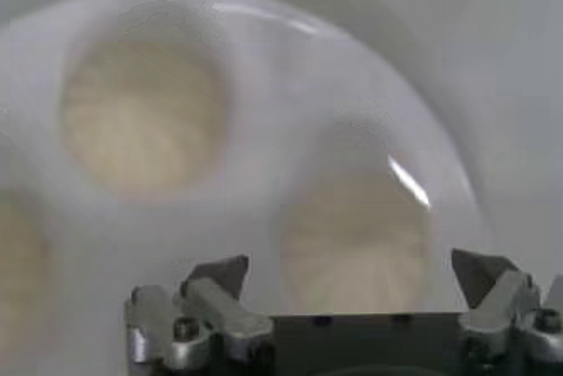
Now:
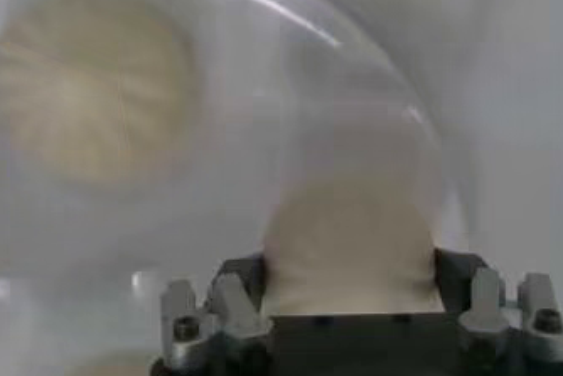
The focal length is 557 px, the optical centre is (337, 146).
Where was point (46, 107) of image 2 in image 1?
[107, 139]
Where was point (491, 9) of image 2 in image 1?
[462, 11]
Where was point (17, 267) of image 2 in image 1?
[98, 279]
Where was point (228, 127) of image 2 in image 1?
[260, 136]
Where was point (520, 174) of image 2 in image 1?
[513, 144]
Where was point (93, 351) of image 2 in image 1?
hidden
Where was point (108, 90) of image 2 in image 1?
[157, 118]
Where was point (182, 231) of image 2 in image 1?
[234, 230]
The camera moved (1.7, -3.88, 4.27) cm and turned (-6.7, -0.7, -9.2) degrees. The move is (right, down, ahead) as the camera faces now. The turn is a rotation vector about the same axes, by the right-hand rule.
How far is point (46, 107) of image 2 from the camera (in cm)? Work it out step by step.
Same point in image 1: (107, 139)
Lens distortion: small
Without the rotation = (107, 139) rotated by (6.7, 0.7, 9.2) degrees = (122, 37)
Parallax in x = 122 − 46 = 76 px
Pixels from centre = 122 − 337 = -215 px
Depth = (focal length × move right − pixels from centre × move ahead) ÷ parallax = (557 × 1.7 − (-215) × 4.27) ÷ 76 = (946.9 − (-918.05)) ÷ 76 = 1864.95 ÷ 76 = 24.5 cm
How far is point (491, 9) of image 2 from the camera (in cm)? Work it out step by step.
Same point in image 1: (462, 11)
Lens distortion: small
Without the rotation = (462, 11) rotated by (6.7, 0.7, 9.2) degrees = (500, -37)
Parallax in y = -37 − 9 = -46 px
Pixels from centre = -37 − 146 = -183 px
Depth = (focal length × move down − pixels from centre × move ahead) ÷ parallax = (557 × (-3.88) − (-183) × 4.27) ÷ (-46) = (-2161.16 − (-781.41)) ÷ (-46) = -1379.75 ÷ (-46) = 30.0 cm
